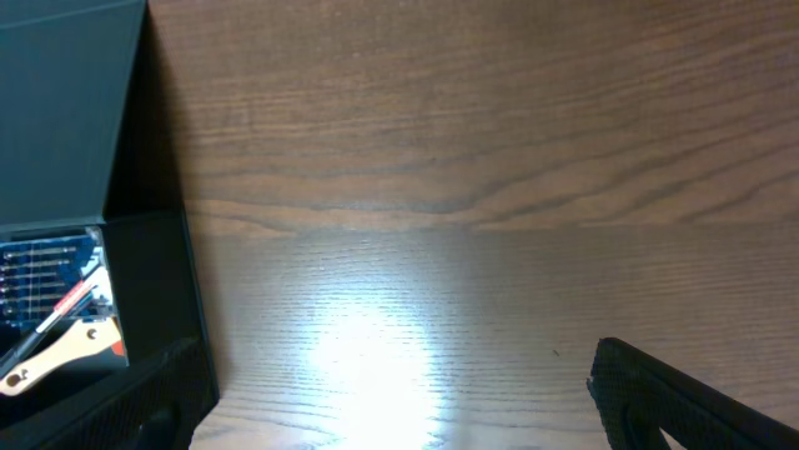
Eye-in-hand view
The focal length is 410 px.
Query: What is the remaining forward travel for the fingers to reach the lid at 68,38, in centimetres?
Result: 27.7 centimetres
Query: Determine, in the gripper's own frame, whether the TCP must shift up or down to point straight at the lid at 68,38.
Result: up
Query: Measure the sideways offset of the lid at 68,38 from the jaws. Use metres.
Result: left by 0.263 metres
